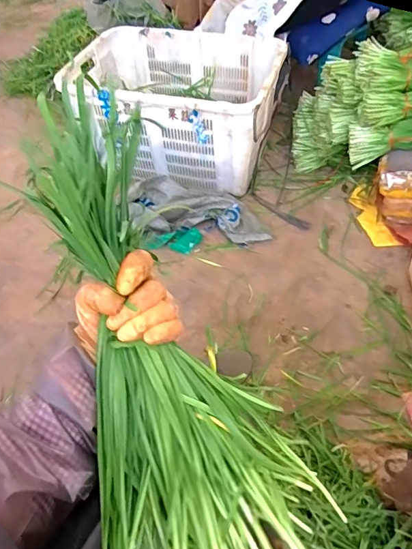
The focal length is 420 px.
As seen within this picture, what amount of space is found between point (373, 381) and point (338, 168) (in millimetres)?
849

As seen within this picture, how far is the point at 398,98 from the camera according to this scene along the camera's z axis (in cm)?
130.3

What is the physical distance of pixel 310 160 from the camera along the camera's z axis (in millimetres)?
1553

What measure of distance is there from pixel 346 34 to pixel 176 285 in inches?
47.62

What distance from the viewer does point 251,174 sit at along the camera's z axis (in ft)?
4.88

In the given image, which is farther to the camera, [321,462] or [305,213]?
[305,213]

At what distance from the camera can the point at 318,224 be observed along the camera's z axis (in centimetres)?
139.1

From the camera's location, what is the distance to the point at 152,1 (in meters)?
2.00

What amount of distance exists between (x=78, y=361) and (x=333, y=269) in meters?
1.03

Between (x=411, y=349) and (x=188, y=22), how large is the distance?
2017mm

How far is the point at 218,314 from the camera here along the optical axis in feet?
3.87

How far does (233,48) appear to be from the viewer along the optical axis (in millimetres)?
1519

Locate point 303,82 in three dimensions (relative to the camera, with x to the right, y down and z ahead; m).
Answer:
(0.401, -0.789, 1.720)

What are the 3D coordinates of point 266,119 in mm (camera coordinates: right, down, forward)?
(201, -517, 1394)

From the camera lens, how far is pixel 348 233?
1367 millimetres

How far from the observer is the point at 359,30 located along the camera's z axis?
162.7 centimetres

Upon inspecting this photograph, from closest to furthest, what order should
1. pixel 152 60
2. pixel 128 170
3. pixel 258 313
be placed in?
pixel 128 170
pixel 258 313
pixel 152 60

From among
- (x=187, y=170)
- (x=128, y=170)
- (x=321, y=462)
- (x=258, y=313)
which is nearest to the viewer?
(x=128, y=170)

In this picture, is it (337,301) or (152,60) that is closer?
(337,301)

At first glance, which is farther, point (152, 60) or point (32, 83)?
point (32, 83)

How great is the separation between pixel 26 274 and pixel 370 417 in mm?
968

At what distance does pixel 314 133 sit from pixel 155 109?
614 mm

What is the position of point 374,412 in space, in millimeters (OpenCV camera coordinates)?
(390, 320, 968)
